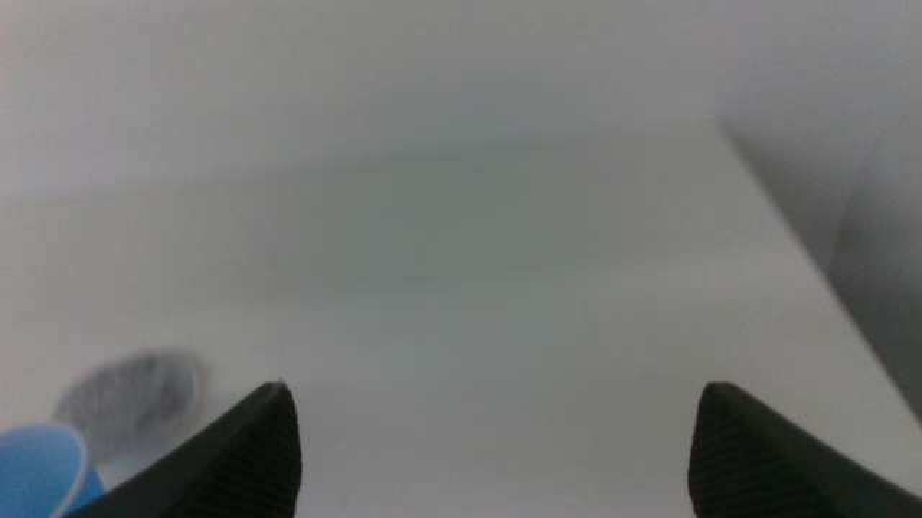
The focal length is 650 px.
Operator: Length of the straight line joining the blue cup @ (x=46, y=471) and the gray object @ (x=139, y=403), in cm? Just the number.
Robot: 9.7
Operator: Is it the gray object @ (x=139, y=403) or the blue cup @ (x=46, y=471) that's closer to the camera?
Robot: blue cup
